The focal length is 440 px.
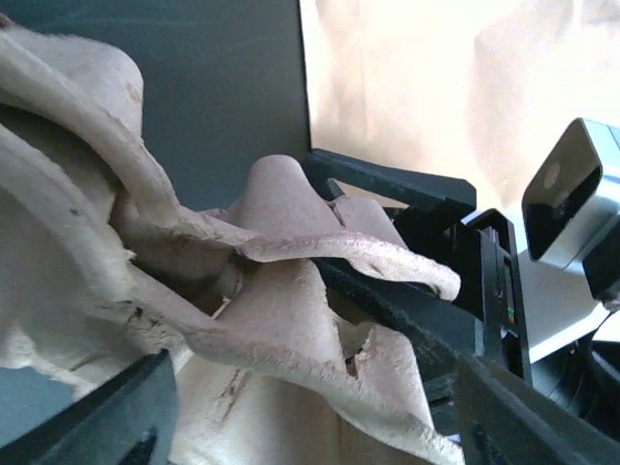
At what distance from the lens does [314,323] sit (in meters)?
0.10

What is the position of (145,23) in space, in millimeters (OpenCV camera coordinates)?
(-82, -105, 214)

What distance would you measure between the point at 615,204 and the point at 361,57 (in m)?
0.28

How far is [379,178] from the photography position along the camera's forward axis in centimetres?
18.6

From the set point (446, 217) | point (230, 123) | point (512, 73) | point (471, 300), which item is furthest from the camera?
point (512, 73)

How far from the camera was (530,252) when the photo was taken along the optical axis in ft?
0.53

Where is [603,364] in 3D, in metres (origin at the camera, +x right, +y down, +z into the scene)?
(0.136, 0.061, 0.199)

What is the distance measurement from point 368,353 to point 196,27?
0.21m

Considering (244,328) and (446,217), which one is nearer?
(244,328)

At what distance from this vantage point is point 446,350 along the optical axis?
0.447 ft

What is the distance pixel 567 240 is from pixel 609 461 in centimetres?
10.7

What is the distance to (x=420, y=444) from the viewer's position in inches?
3.88

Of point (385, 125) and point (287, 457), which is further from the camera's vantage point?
point (385, 125)

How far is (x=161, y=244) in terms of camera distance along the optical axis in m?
0.10

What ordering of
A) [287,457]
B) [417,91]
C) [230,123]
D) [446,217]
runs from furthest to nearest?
[417,91], [230,123], [446,217], [287,457]

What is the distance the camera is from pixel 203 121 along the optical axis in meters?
0.26

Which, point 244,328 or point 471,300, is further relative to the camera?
point 471,300

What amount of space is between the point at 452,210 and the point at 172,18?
17.8 cm

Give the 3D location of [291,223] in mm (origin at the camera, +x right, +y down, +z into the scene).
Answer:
(-5, -3, 116)

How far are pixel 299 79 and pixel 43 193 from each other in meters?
0.33

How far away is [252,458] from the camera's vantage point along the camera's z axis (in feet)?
0.39

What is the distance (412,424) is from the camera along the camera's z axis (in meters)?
0.10

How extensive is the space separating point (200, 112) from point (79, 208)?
197 mm
